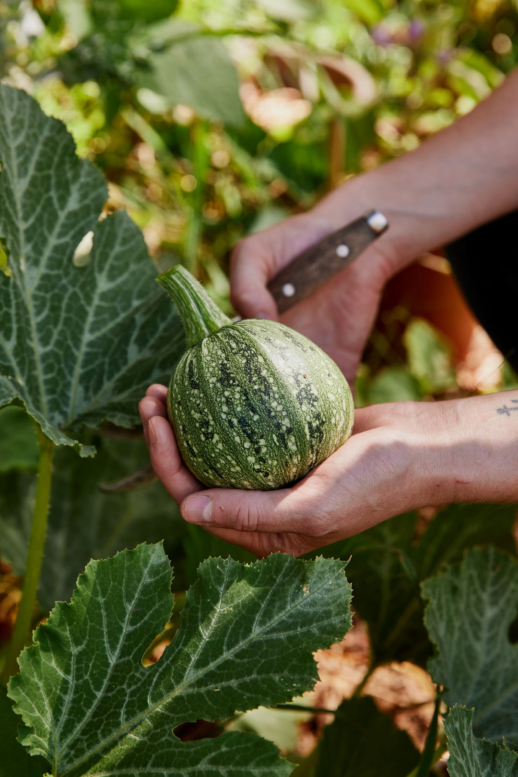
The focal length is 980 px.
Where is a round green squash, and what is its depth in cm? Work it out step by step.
Location: (251, 395)
Endpoints: (158, 279), (310, 469)
Apparent size = √((310 - 158)² + (469 - 279)²) = 243 px
Physical size ≈ 11.4 cm
Depth = focal length · physical size / apparent size = 980 · 11.4 / 243 = 46.0 cm
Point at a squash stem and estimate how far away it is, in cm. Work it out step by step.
Location: (193, 304)
Endpoints: (170, 269), (210, 334)
Apparent size = √((210 - 170)² + (334 - 269)²) = 76 px
Physical size ≈ 3.8 cm
Depth = focal length · physical size / apparent size = 980 · 3.8 / 76 = 49.0 cm
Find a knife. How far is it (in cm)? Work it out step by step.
Location: (294, 292)
Endpoints: (112, 493), (371, 210)
Apparent size = √((371 - 112)² + (493 - 210)²) = 384 px
Physical size ≈ 21.9 cm
Depth = focal length · physical size / apparent size = 980 · 21.9 / 384 = 55.9 cm
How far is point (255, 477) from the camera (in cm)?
46.1
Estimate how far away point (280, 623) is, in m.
0.434
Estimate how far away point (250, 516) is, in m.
0.444
